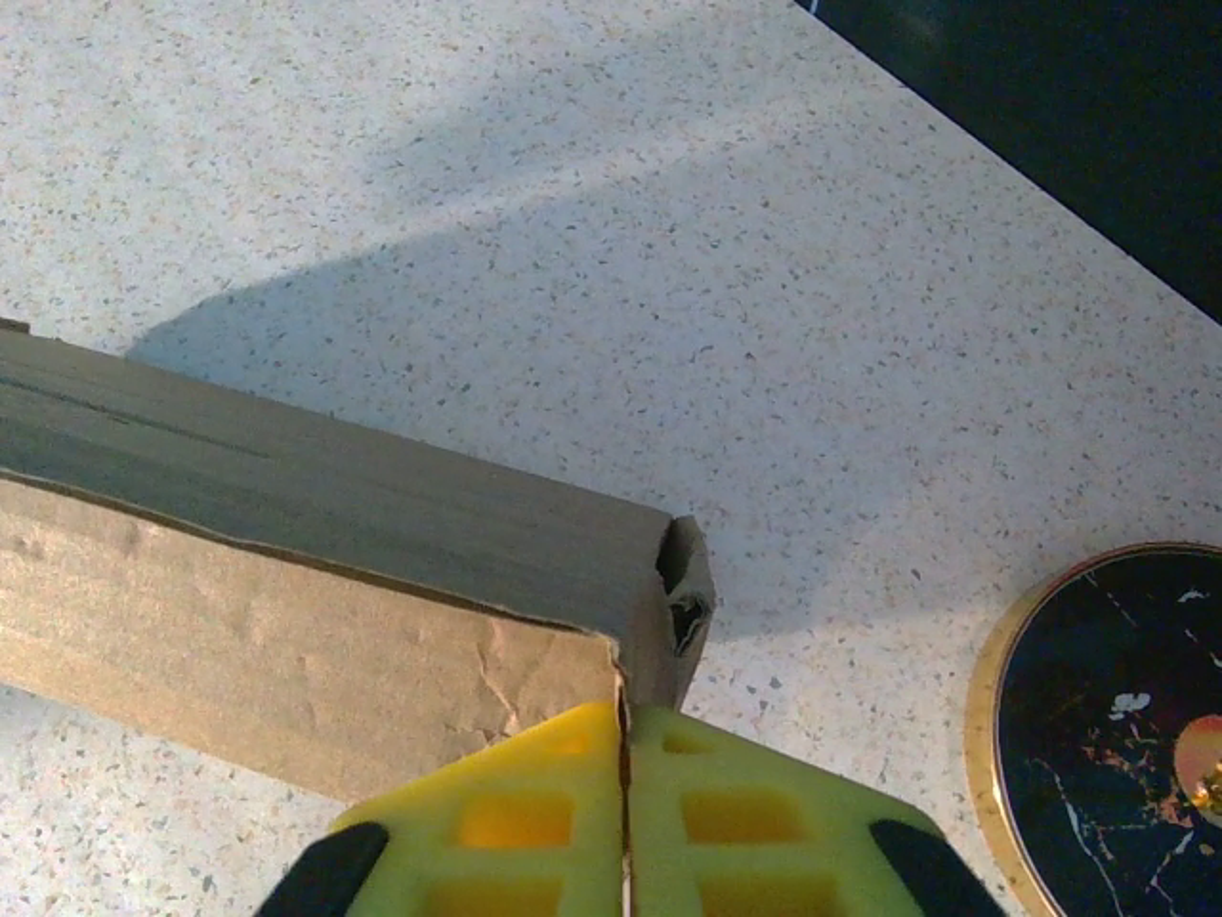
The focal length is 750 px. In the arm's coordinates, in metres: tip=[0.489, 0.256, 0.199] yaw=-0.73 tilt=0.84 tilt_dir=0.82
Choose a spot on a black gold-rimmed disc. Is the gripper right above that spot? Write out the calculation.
Black gold-rimmed disc: at (1096, 682)
Going straight down, the gripper lands at: (612, 760)
Offset right in the image ≈ 0.166 m
Offset up in the image ≈ 0.022 m
Image right, in the arm's axes = (cos(yaw), sin(yaw)) = (cos(-0.73), sin(-0.73)) = (0.745, -0.667)
Image up, in the arm's axes = (-sin(yaw), cos(yaw)) = (0.667, 0.745)
Move = offset right · image right + offset up · image up = 0.166 · (0.745, -0.667) + 0.022 · (0.667, 0.745) = (0.138, -0.094) m
New position = tip + move = (0.489, 0.256) + (0.138, -0.094) = (0.627, 0.162) m
Length of the move = √(0.138² + (-0.094)²) = 0.167 m
Lined up (within 0.02 m)? 0.167 ≥ 0.02, so no
